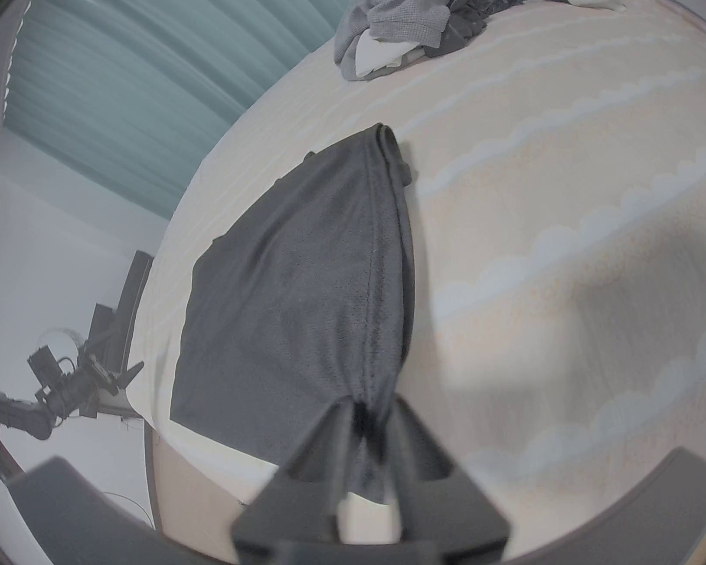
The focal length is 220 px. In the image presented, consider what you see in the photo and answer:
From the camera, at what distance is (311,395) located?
14.2 cm

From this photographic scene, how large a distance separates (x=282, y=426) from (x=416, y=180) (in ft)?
0.655

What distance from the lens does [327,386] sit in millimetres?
135

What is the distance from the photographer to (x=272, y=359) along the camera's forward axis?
0.550 ft

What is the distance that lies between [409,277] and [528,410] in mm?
89

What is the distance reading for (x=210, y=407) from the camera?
208 millimetres

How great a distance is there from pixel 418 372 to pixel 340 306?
66 millimetres

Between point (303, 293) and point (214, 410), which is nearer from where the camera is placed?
point (303, 293)

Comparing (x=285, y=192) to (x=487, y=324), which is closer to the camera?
(x=487, y=324)

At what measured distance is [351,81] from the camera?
0.896 feet

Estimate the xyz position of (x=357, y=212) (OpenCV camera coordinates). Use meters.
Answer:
(0.003, -0.051, 0.163)

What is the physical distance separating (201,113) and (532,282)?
196.2cm

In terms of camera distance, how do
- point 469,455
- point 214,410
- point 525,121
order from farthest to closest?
point 214,410 → point 525,121 → point 469,455

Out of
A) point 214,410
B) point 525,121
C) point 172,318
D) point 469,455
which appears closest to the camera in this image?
point 469,455

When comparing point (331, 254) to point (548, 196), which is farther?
point (331, 254)

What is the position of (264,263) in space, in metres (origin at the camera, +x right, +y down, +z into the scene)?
(-0.084, -0.018, 0.208)

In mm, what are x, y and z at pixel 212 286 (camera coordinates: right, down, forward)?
(-179, 5, 261)

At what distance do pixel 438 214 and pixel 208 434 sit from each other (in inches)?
12.06

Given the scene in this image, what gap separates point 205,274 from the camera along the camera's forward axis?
282 millimetres

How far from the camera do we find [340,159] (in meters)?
0.182

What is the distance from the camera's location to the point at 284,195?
0.682 feet

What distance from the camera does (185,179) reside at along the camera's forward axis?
1.638 metres

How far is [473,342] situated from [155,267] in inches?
46.08
